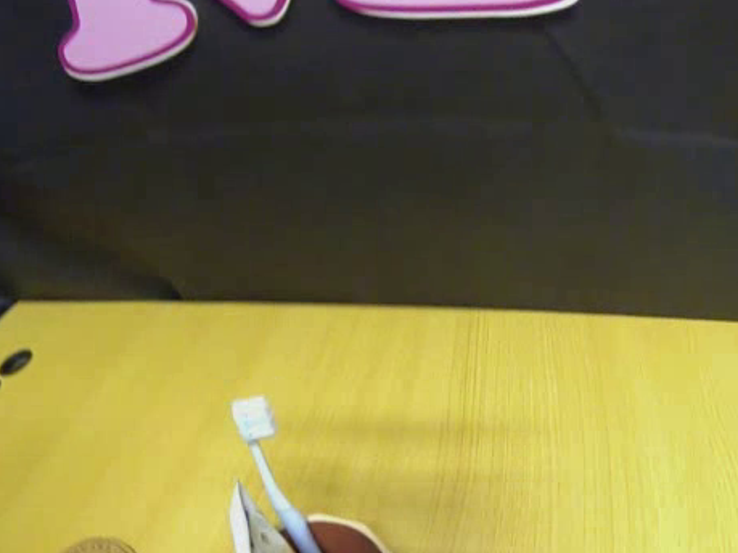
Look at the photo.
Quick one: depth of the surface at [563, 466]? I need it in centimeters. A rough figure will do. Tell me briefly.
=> About 33 centimeters from the camera.
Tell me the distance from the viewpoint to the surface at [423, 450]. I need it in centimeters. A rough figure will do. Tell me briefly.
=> 37 centimeters from the camera.
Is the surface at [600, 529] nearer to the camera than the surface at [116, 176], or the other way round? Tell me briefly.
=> The surface at [600, 529] is closest.
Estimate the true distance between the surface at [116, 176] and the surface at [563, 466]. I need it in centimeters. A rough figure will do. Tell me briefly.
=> 46 centimeters
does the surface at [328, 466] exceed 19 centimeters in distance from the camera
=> Yes.
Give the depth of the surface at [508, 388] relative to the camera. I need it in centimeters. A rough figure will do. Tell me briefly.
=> Looks like 41 centimeters.
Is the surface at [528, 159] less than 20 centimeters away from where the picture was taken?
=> No.
